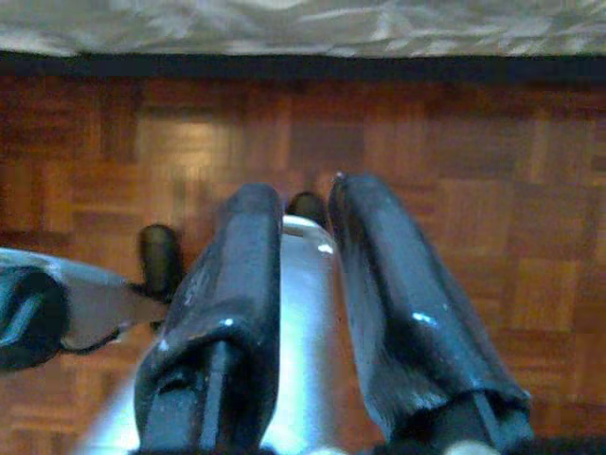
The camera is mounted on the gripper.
* **the spot at pixel (x=94, y=218) z distance from camera (m):** 0.685
* **measured distance the spot at pixel (x=154, y=170) to the spot at pixel (x=94, y=218) (m):** 0.142
* **camera-to-spot at pixel (x=375, y=231) distance (m):** 0.069
